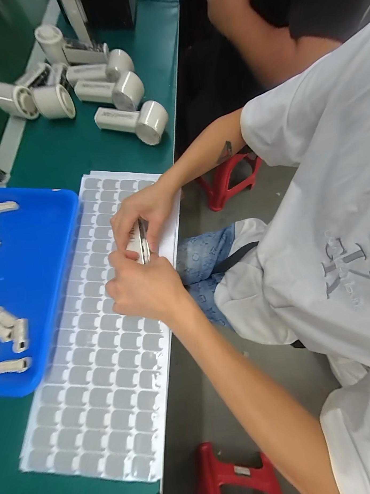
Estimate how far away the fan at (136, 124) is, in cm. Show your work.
Endpoints: (98, 108), (164, 130)
Real size: about 14.8 cm
Apparent size = sqrt((164 - 98)^2 + (130 - 108)^2) = 70 px
Focal length: about 170 px
Distance from the camera = focal length * real size / apparent size = 170 * 14.8 / 70 = 35.9 cm
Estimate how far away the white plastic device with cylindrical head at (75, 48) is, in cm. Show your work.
Endpoints: (34, 35), (107, 61)
Real size: about 18.7 cm
Apparent size = sqrt((107 - 34)^2 + (61 - 35)^2) = 77 px
Distance from the camera = focal length * real size / apparent size = 170 * 18.7 / 77 = 41.3 cm
